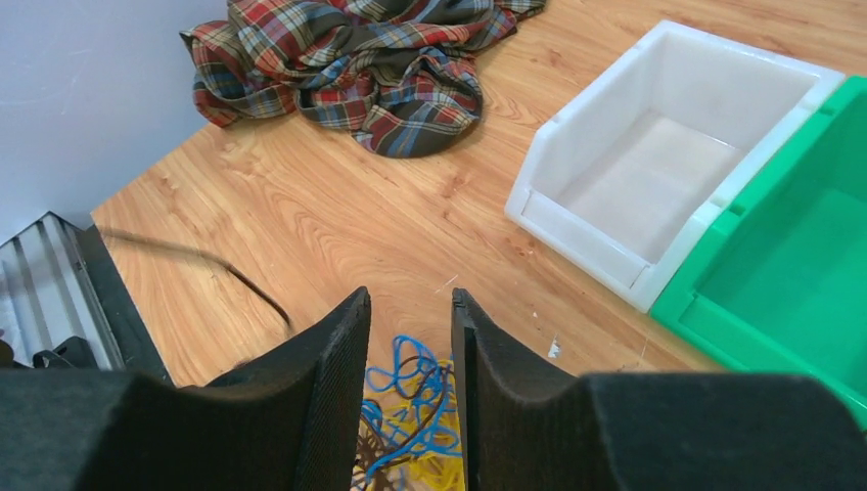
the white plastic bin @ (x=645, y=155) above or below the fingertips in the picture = above
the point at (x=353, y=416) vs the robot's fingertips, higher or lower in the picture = lower
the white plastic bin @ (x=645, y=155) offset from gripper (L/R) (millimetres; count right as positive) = 182
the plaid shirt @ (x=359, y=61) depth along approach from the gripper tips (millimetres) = 324
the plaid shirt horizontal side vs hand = left
